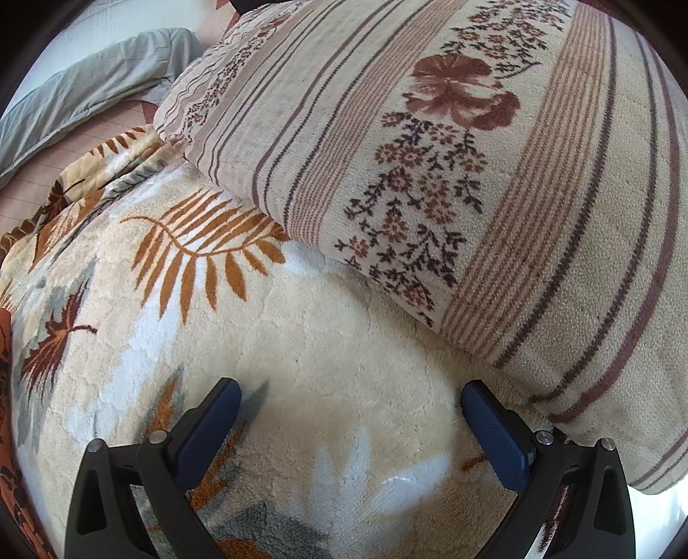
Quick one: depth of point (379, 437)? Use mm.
92 millimetres.

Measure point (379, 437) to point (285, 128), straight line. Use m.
0.175 metres.

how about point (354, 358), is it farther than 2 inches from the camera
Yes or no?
Yes.

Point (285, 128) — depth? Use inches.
5.4 inches.

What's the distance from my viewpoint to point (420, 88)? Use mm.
90 millimetres.

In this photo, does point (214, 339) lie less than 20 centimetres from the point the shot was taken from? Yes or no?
Yes.

